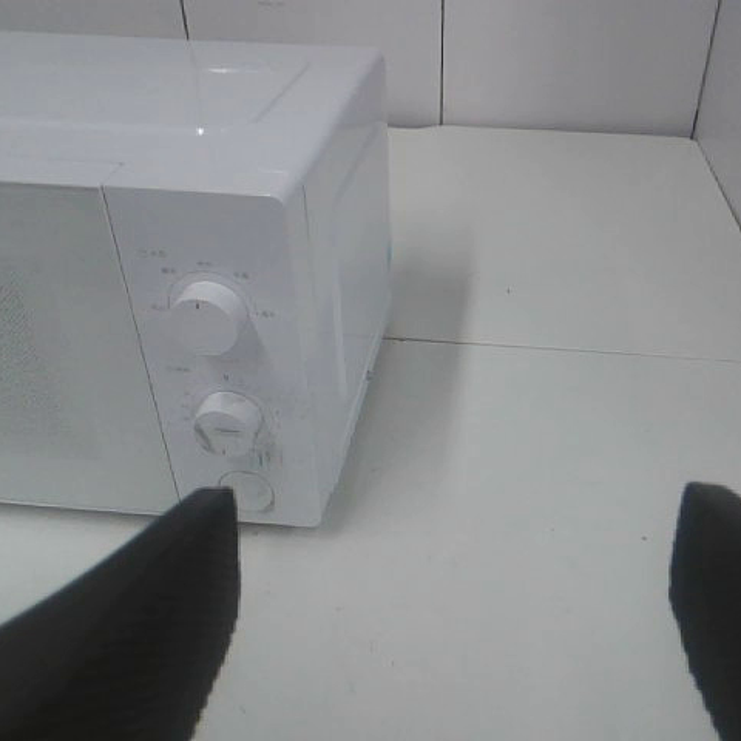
What's the forward offset of the white microwave at (241, 139) from the fingertips along the tool axis, in inches? Return JSON.

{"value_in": 13.8}

From the jaws, how far left or right is the white microwave at (241, 139), in inches? Return JSON. Use signs: + is right.

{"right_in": -4.5}

Based on the wrist camera, what up or down move of the end effector aligns it with the white microwave at (241, 139), in inches? Return JSON. Count down as positive.

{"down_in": -0.9}

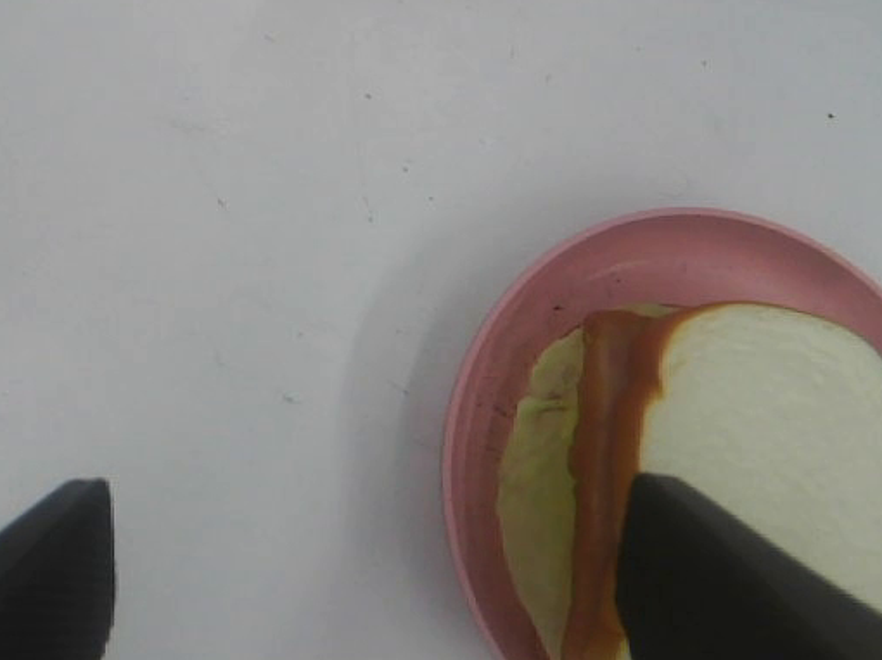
What's the forward offset of the round pink plate at (466, 436) from the fingertips along the tool axis, in inches? Return JSON.

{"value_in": 7.1}

From the jaws, how far left or right is the round pink plate at (466, 436), in inches? Return JSON. Use signs: + is right.

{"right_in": 1.6}

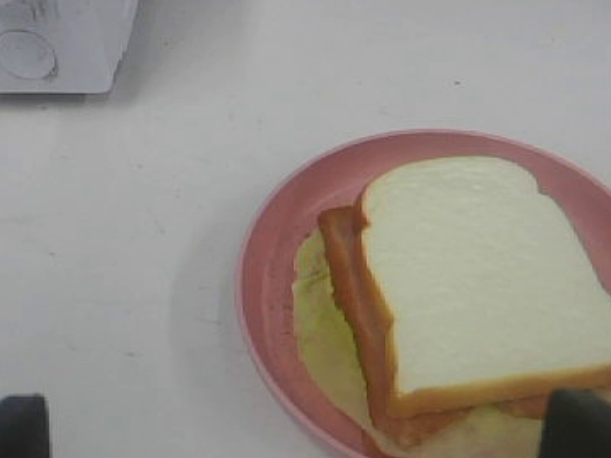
What's the forward offset of the pink plate at (279, 258) from the fingertips along the tool axis, in inches? Return JSON.

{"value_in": 11.8}

From the jaws, how far left or right is the sandwich at (472, 304), in inches? Return JSON. Positive means right.

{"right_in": 3.2}

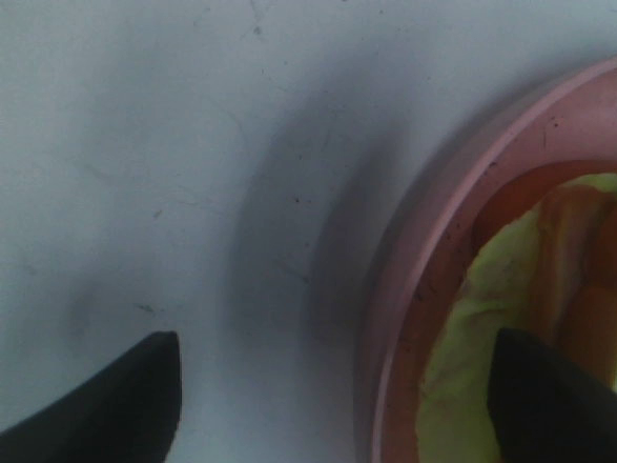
What's the forward offset of the pink plate at (441, 263) from the fingertips along the tool axis, in inches? Return JSON.

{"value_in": 1.7}

From the jaws, how far left or right is the sandwich at (463, 358), in inches? Return JSON. Count right as positive.

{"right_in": 1.5}

